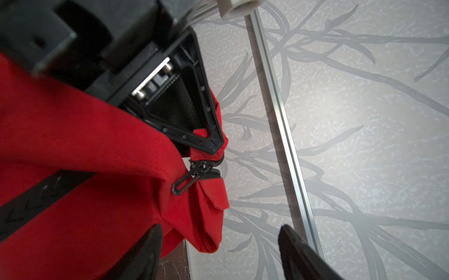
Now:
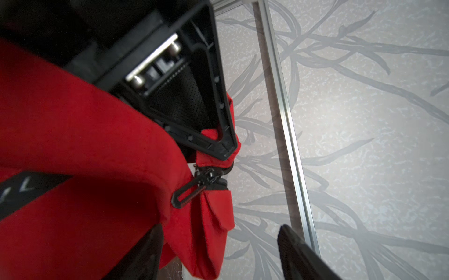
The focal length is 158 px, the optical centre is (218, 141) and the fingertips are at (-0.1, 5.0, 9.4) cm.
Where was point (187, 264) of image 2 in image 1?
[191, 240]
